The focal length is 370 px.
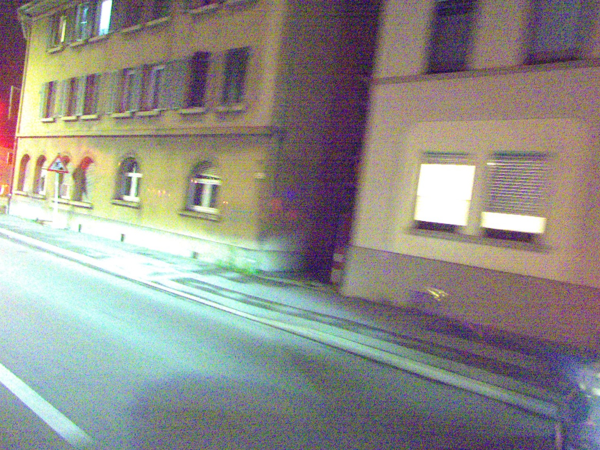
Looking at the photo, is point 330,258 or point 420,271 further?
point 330,258

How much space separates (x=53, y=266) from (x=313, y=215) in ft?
23.2

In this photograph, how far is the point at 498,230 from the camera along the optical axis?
271 inches

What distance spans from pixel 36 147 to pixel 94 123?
5.15 metres

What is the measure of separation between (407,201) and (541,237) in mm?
2579

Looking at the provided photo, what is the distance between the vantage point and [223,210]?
10993mm

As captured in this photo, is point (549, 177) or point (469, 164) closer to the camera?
point (549, 177)

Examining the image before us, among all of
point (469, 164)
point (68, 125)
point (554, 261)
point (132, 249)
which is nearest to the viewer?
point (554, 261)

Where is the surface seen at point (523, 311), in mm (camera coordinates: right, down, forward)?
(3970, 1476, 6295)

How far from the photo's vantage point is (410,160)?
25.5 feet

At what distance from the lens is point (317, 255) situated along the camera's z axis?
12.7 m

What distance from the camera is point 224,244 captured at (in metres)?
10.9

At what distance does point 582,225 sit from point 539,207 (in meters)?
0.76

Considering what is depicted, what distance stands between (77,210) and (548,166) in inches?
654

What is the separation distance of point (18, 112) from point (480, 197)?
76.0 ft

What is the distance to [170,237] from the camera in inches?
482

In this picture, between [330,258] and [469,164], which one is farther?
[330,258]

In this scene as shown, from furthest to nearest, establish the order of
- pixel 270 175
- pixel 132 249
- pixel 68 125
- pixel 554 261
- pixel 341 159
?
pixel 68 125, pixel 341 159, pixel 132 249, pixel 270 175, pixel 554 261

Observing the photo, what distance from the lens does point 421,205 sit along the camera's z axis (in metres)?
7.78

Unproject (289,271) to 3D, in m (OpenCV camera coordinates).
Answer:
(-0.31, 1.37, 11.42)

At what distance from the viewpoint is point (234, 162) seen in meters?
10.8

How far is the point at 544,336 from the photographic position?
6073 mm

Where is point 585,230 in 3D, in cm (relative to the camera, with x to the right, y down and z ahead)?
(479, 8, 592)
